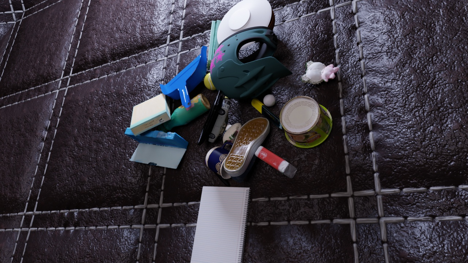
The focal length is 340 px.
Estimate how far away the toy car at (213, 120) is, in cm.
110.7
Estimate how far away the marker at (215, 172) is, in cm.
110.5
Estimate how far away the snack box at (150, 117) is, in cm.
125.5
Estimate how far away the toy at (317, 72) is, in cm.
104.4
